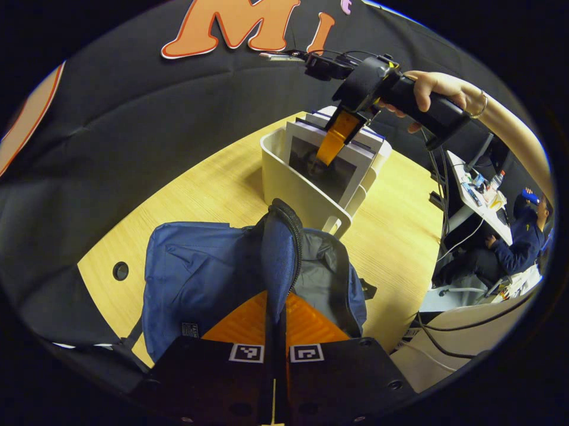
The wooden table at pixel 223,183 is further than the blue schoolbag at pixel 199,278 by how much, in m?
0.244
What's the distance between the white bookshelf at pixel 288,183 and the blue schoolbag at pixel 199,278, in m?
0.258
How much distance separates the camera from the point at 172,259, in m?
0.276
